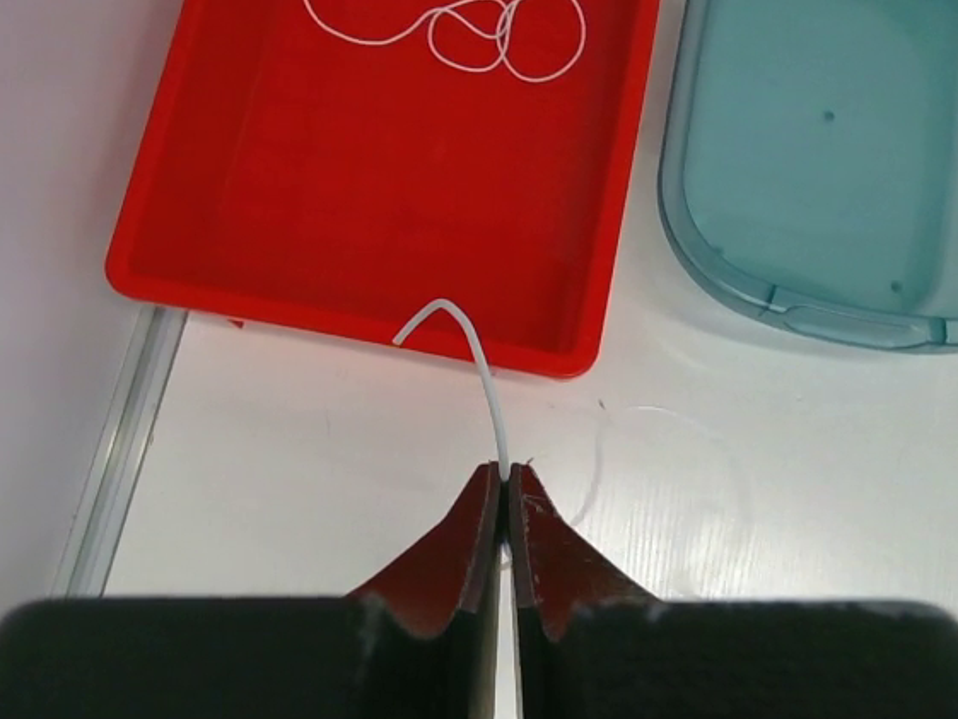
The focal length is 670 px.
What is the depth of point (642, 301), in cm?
46.6
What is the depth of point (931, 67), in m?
0.48
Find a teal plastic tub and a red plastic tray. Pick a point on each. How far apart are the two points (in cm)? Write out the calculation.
Teal plastic tub: pixel (859, 159), depth ≈ 47.6 cm
Red plastic tray: pixel (328, 185), depth ≈ 47.8 cm
Difference in the image plane ≈ 38.8 cm
Depth difference = 47.8 - 47.6 = 0.2 cm
Straight-line distance = √(difference in the image plane² + depth difference²) = √(38.8² + 0.2²) = 38.8 cm
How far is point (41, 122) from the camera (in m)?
0.39
